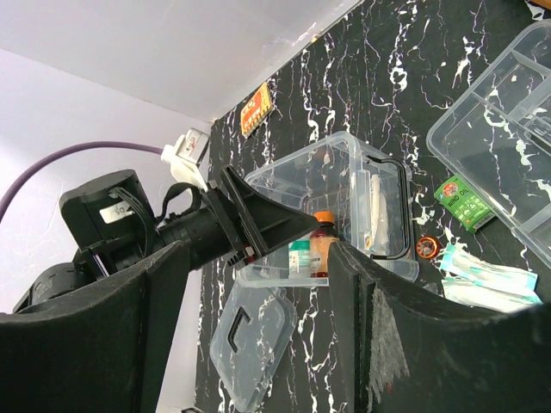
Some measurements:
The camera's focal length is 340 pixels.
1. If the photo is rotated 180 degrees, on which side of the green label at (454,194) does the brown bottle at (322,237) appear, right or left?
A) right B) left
A
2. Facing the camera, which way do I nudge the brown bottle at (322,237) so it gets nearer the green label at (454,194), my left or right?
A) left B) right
A
